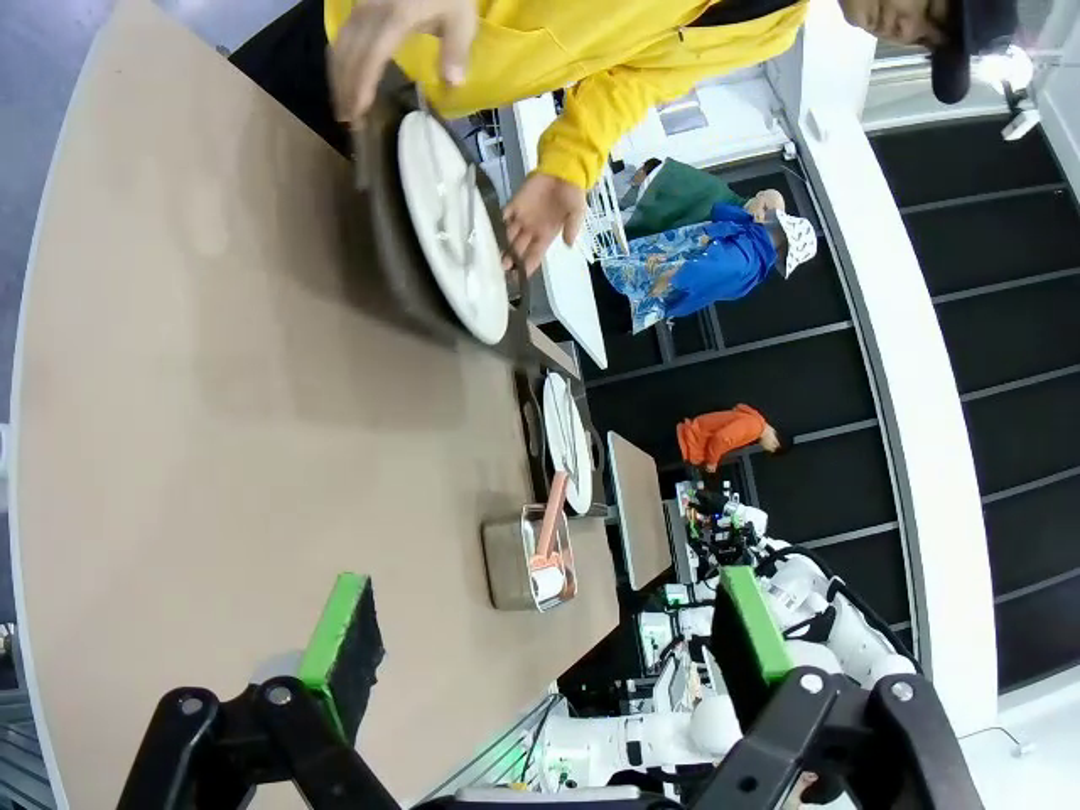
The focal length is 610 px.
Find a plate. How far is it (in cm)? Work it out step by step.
Position in the image: (561, 451)
Opposite edges: (551, 373), (585, 512)
Apparent size = sqrt((585 - 551)^2 + (512 - 373)^2) = 143 px
Physical size ≈ 25.4 cm
Depth = focal length * physical size / apparent size = 610 * 25.4 / 143 = 108.3 cm
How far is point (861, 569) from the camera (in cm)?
351.5
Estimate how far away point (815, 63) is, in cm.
295.7
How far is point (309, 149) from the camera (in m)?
0.502
